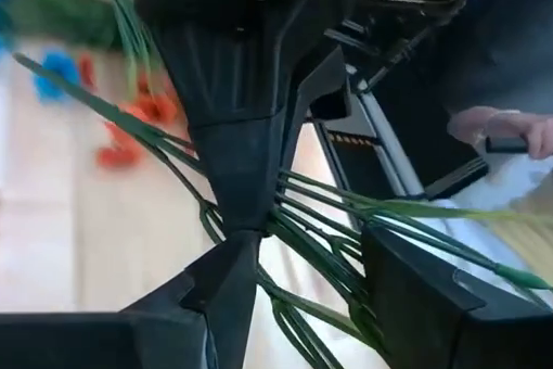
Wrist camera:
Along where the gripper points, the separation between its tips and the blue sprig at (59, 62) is 18.4 cm.
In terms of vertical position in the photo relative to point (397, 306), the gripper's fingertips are further up.
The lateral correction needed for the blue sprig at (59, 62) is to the left.
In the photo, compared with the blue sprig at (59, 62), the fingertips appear lower.
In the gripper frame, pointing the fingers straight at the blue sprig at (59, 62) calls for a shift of 17.7 cm to the left and 5.0 cm up.
